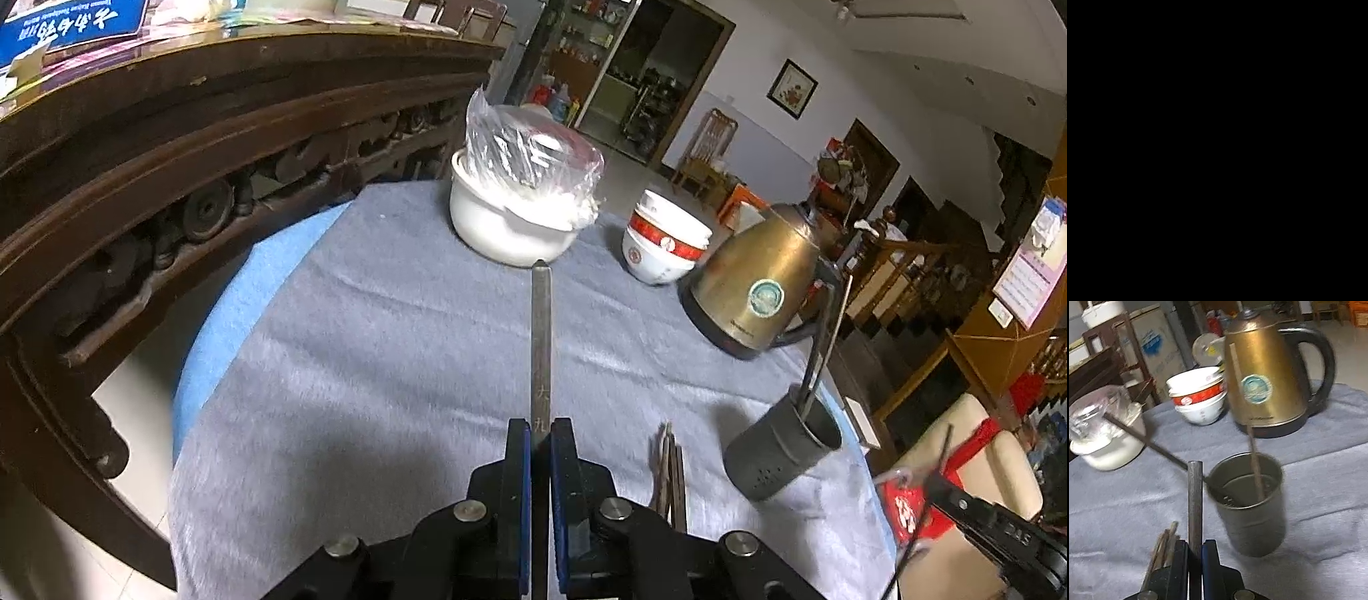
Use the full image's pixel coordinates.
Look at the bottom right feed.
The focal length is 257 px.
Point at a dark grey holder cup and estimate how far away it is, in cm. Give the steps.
Pixel: (1250, 519)
Edges: (1220, 518), (1282, 490)
Apparent size = √((1282 - 1220)² + (518 - 490)²) = 68 px
Physical size ≈ 6.9 cm
Distance = focal length × physical size / apparent size = 257 × 6.9 / 68 = 26.1 cm
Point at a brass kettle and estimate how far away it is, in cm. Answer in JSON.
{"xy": [1260, 382], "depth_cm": 38.6}
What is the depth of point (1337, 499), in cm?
30.9
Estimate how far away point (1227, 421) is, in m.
0.541
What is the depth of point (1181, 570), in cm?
9.8
